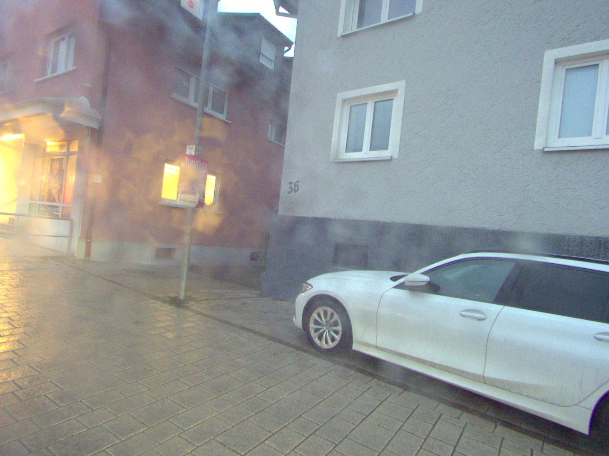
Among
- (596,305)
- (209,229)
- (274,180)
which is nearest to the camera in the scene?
(596,305)

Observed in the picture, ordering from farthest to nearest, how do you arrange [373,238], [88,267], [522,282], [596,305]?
[88,267]
[373,238]
[522,282]
[596,305]

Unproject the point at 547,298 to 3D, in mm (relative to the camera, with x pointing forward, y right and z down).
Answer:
(3102, 1982, 553)

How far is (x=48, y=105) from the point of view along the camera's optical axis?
28.1ft

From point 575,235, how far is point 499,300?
2.28 metres

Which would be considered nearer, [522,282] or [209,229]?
[522,282]

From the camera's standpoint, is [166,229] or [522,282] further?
[166,229]

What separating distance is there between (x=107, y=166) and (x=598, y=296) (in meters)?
10.5

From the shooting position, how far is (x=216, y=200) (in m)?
13.4

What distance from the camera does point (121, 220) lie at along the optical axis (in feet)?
34.0

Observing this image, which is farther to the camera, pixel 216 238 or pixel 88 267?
pixel 216 238

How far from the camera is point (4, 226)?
12172 millimetres

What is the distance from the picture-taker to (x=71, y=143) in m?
9.95

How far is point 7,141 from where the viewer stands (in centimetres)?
1208

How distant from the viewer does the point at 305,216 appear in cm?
752

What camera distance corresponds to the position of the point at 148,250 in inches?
438

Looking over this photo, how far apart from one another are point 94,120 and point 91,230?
2.71 meters

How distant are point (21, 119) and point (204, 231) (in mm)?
5819

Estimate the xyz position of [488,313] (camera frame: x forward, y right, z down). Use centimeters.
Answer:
(332, 162, 72)

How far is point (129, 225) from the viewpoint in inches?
417

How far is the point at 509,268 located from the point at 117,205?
9813 millimetres

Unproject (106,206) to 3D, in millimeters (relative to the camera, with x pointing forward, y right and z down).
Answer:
(9979, -5328, -554)

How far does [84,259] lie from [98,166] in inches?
93.1
